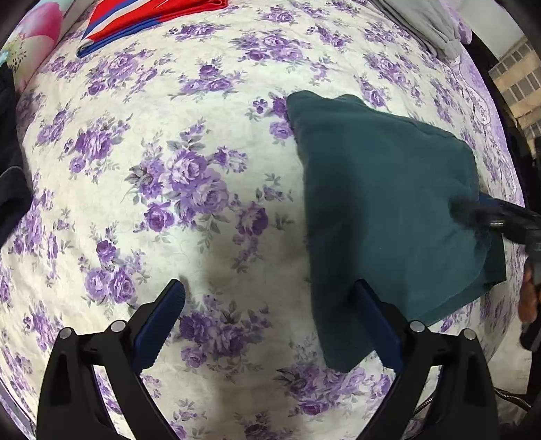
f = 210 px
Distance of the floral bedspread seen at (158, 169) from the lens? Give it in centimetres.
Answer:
12.6
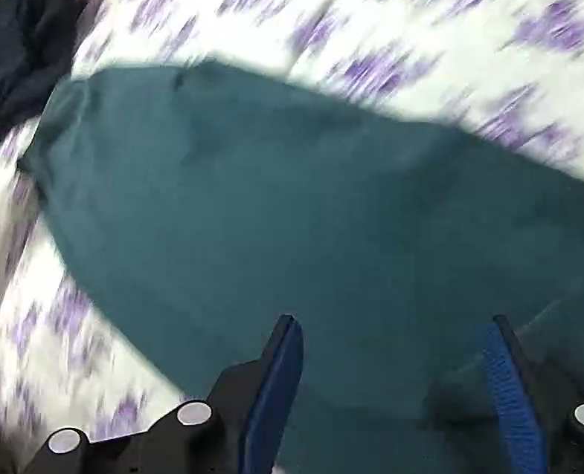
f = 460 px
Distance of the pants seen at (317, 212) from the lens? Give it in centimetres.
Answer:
23.7
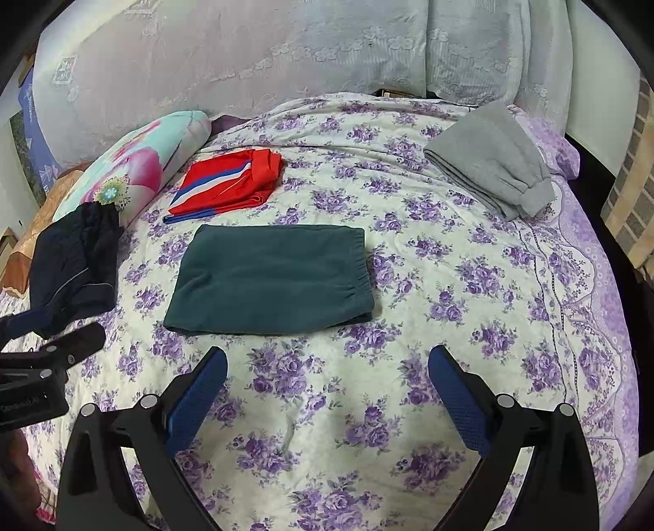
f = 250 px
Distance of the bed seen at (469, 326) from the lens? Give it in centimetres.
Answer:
26.7
